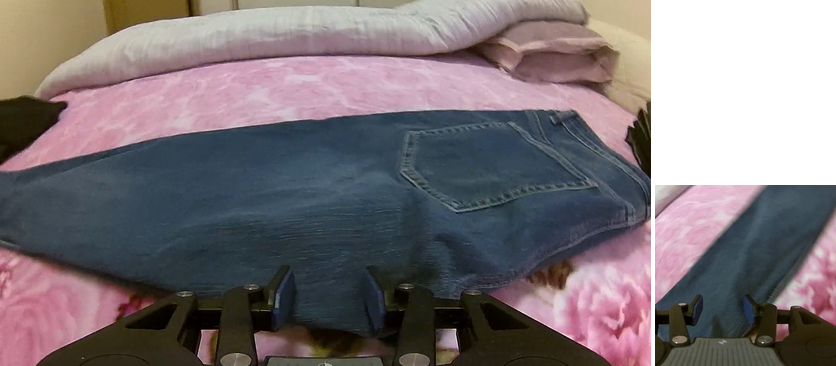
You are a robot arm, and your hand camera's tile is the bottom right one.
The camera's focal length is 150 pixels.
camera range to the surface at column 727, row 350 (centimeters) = 5.9
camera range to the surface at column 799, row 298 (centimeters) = 15.7
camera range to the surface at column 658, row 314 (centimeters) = 8.4
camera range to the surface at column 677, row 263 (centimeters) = 29.8
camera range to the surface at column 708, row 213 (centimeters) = 38.0
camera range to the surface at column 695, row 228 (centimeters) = 36.0
